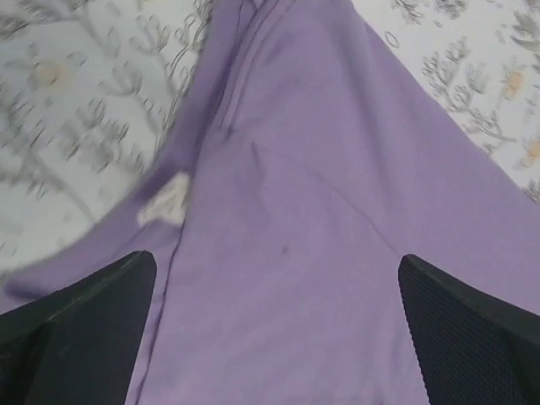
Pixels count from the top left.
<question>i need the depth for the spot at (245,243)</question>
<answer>The distance from the camera to the spot at (245,243) comes out to 24.7 cm.</answer>
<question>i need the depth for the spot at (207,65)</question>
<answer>The distance from the camera to the spot at (207,65) comes out to 21.1 cm.</answer>
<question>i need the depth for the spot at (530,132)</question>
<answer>The distance from the camera to the spot at (530,132) comes out to 30.5 cm.</answer>
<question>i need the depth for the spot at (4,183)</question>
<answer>The distance from the camera to the spot at (4,183) comes out to 19.5 cm.</answer>
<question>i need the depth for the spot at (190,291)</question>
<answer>The distance from the camera to the spot at (190,291) comes out to 24.1 cm.</answer>
